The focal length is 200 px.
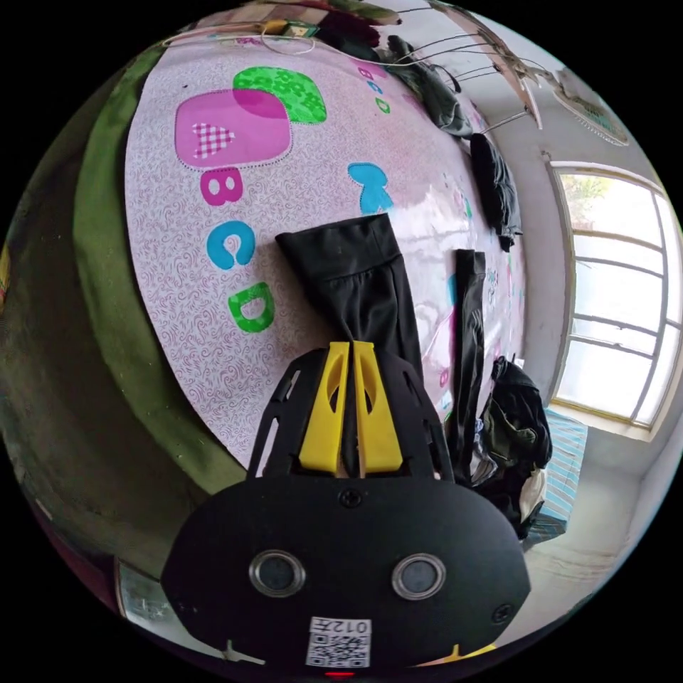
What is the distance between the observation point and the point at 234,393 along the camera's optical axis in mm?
173

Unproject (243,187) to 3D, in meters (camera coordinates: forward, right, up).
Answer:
(0.143, -0.101, 0.156)

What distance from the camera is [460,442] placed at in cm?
57.7

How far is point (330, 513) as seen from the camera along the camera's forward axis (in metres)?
0.043

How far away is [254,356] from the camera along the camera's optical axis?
7.14 inches

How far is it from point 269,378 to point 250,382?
20 millimetres

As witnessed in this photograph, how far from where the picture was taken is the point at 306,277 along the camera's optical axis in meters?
0.194

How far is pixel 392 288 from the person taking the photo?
0.256 m

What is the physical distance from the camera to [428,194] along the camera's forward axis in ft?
1.044

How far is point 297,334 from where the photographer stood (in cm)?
20.6

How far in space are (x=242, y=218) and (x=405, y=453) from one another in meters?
0.217

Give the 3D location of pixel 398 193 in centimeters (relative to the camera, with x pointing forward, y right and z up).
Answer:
(26.7, 8.6, 25.2)

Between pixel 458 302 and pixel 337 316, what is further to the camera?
pixel 458 302

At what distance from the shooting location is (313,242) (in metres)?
0.192

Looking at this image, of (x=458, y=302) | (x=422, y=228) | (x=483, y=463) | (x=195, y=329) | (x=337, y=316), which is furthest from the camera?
(x=483, y=463)

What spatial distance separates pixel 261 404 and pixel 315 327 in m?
0.101

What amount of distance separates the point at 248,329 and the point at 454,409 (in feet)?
1.915

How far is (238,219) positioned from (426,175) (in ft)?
1.300

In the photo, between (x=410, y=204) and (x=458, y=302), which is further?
(x=458, y=302)

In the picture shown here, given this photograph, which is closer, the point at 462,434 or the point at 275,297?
the point at 275,297

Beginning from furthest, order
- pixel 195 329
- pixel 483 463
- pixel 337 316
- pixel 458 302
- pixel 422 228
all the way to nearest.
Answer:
1. pixel 483 463
2. pixel 458 302
3. pixel 422 228
4. pixel 337 316
5. pixel 195 329

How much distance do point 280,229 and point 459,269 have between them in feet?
1.436

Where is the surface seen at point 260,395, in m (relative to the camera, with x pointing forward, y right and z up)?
(0.190, -0.088, -0.049)
